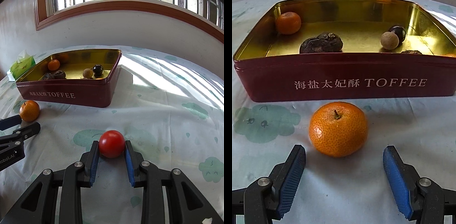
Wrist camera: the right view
Is the breadth of the orange at x=338, y=129 smaller than 2 centimetres?
No.

What distance separates the orange at x=338, y=129 from the toffee tin at x=354, y=80?
About 5.3 centimetres.

Seen from the camera, which is farther off, the orange at x=338, y=129 or the toffee tin at x=354, y=80?
The toffee tin.

